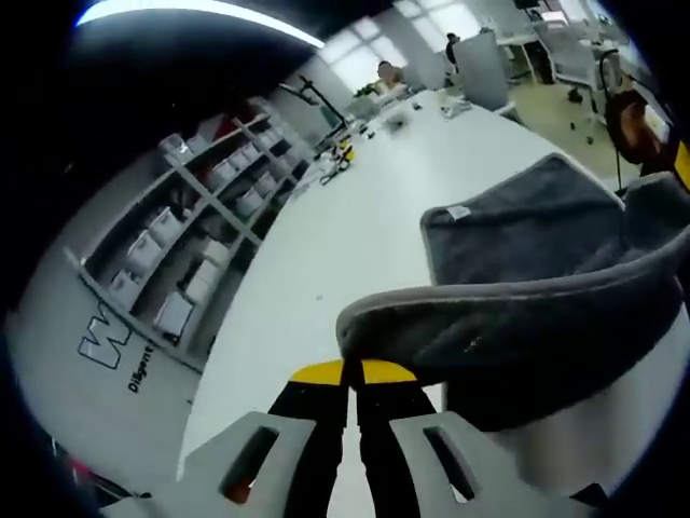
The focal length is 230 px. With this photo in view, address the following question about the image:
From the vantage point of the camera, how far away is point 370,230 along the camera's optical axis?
527mm

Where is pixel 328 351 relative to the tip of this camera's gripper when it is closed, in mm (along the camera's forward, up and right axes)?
(240, -106, -33)

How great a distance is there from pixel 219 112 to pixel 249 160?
186.3 cm

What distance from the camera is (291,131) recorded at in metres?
4.275

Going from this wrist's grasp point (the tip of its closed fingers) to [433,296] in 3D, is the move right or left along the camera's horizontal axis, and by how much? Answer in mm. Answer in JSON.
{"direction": "right", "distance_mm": 42}

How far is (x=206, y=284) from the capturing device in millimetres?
1982

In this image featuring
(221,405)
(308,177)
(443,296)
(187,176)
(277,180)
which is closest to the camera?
(443,296)

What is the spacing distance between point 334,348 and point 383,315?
0.281 meters

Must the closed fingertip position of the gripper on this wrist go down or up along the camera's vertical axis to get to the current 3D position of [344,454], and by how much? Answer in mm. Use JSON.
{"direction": "down", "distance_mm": 202}

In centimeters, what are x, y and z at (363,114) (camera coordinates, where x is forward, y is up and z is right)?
(254.0, 185.3, 18.5)

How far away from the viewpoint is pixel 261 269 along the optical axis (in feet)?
2.860

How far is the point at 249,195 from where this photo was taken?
2739 millimetres

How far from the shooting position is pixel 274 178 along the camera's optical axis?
3.473 metres

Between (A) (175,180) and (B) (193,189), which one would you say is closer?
(A) (175,180)

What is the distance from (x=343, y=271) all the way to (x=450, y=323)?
15.64 inches

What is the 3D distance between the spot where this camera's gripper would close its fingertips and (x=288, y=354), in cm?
35.1

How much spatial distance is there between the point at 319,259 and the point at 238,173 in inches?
103.21

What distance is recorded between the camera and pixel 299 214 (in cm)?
101.4

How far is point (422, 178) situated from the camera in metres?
0.527

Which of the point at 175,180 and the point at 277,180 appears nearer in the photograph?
the point at 175,180

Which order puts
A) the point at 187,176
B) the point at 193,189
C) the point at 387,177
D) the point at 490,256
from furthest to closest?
the point at 193,189 > the point at 187,176 > the point at 387,177 > the point at 490,256

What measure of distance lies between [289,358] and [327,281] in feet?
0.617

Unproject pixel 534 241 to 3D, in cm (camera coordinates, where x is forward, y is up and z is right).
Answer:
(22.8, 2.3, 24.3)

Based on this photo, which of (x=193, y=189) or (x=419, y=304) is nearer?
(x=419, y=304)

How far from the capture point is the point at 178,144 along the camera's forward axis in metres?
1.897

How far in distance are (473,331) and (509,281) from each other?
7.46 inches

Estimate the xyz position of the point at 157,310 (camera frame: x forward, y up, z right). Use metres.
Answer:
(1.700, -0.530, -1.971)
